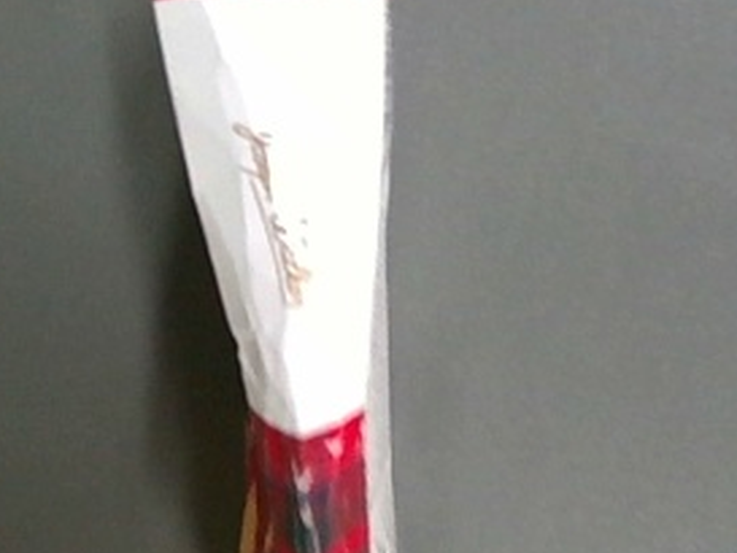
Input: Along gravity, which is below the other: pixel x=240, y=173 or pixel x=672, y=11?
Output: Pixel x=672, y=11.
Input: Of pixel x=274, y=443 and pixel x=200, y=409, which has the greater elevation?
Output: Pixel x=274, y=443.
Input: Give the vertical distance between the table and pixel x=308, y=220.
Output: Roughly 0.107m.
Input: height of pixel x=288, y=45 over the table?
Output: Roughly 0.105m.
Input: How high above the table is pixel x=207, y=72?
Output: Roughly 0.103m.
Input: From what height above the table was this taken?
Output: Roughly 0.278m.
